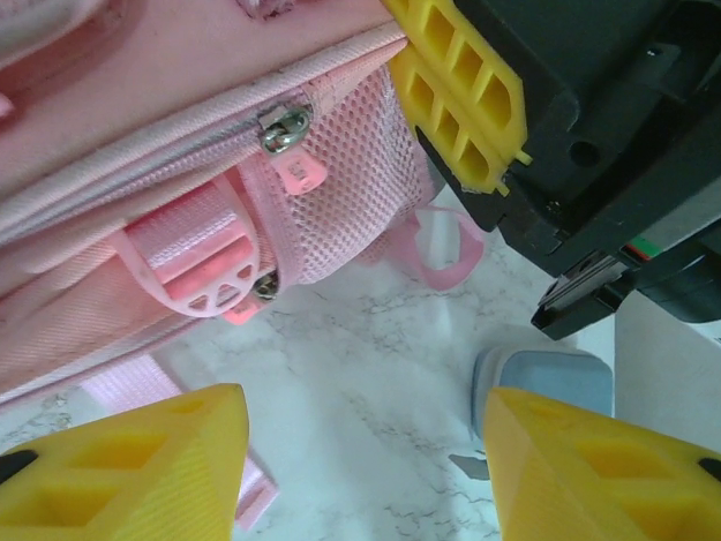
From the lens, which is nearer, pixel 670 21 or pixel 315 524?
pixel 670 21

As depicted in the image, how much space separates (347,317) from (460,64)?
0.625 ft

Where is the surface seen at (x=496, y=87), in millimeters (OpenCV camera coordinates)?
(30, -41, 100)

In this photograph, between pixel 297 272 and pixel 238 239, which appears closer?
pixel 238 239

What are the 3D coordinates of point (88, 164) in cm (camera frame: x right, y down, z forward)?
(-5.7, -2.2, 9.3)

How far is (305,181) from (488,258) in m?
0.259

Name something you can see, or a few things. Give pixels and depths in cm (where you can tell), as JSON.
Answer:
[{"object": "pink buckle", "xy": [196, 282], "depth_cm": 11.9}, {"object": "mesh pocket", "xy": [352, 189]}]

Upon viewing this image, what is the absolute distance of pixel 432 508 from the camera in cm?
31.2

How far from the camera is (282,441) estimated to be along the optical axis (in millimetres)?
245

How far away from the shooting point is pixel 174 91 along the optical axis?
0.099 meters

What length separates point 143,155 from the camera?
9.9 cm

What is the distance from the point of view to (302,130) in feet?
0.394

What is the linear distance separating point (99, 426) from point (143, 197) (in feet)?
0.181

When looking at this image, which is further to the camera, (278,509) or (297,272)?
(278,509)

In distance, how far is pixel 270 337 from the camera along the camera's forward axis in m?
0.244

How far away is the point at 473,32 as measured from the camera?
9.5 cm

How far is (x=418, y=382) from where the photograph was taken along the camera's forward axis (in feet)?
1.021
